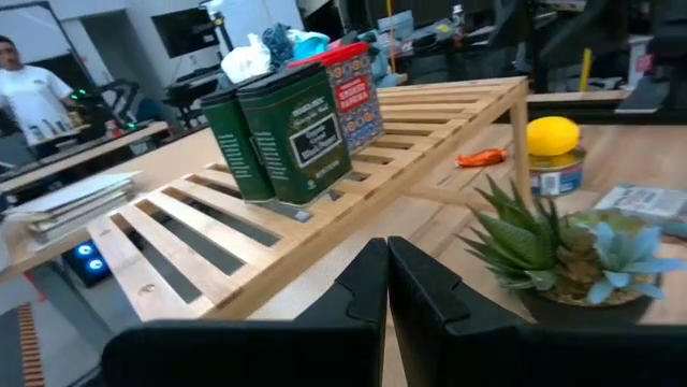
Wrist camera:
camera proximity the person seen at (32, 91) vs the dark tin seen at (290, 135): dark tin
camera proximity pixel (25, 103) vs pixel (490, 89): pixel (490, 89)
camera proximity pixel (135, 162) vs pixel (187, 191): pixel (187, 191)
